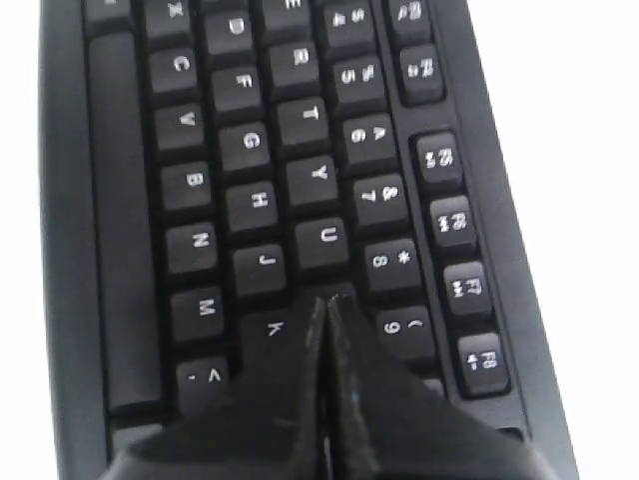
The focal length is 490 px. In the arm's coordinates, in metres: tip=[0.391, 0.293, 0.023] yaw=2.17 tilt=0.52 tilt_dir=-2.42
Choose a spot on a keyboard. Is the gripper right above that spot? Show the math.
Keyboard: pixel (251, 150)
Spot straight below the gripper: (327, 350)
Gap right in the picture ~ -0.023 m
Gap up in the picture ~ 0.058 m
Picture right, in the arm's axes = (cos(yaw), sin(yaw)) = (cos(2.17), sin(2.17)) = (-0.564, 0.826)
Picture up, in the arm's axes = (-sin(yaw), cos(yaw)) = (-0.826, -0.564)
Move = gap right * picture right + gap up * picture up = -0.023 * (-0.564, 0.826) + 0.058 * (-0.826, -0.564) = (-0.035, -0.052) m
Target = tip + move = (0.391, 0.293) + (-0.035, -0.052) = (0.356, 0.241) m
Length of the move = sqrt((-0.035)**2 + (-0.052)**2) = 0.063 m
Lined up (within 0.02 m)? 0.063 >= 0.02, so no
